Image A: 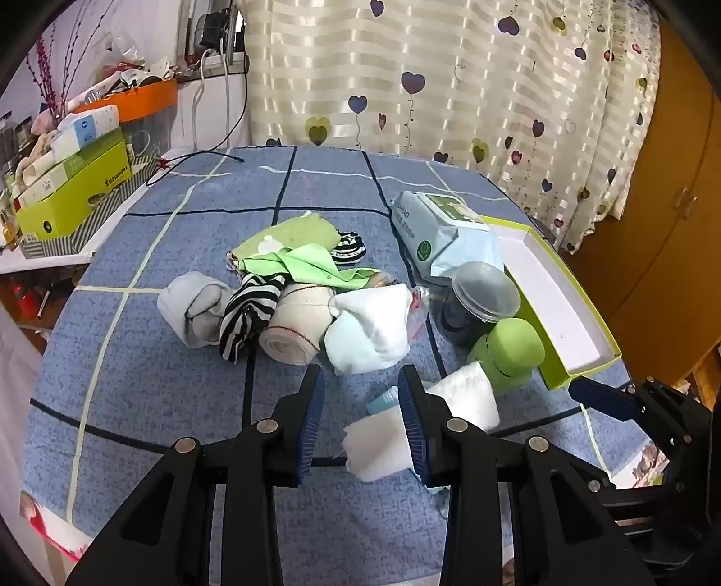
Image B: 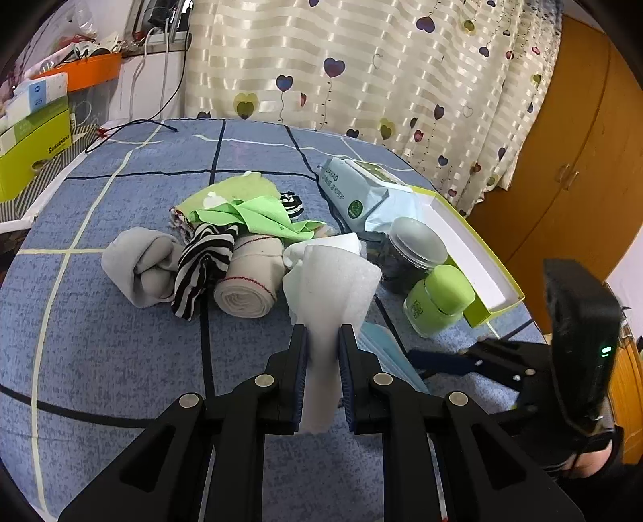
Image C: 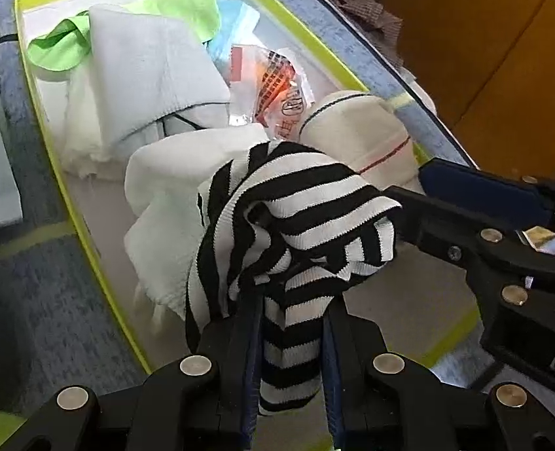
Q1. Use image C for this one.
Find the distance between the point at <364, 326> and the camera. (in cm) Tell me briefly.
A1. I'd estimate 9.6 centimeters.

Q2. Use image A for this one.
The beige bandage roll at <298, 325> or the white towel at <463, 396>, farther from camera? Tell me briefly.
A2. The beige bandage roll is deeper.

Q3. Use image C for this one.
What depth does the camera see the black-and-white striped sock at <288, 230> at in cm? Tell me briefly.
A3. Roughly 10.2 centimeters from the viewpoint.

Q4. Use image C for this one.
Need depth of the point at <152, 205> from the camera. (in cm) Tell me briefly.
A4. About 13.4 centimeters from the camera.

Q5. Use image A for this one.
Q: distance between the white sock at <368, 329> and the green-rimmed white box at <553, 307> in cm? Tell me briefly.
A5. 30.2 centimeters

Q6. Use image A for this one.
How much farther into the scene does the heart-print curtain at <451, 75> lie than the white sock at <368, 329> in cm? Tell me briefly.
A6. About 29.9 centimeters further away.

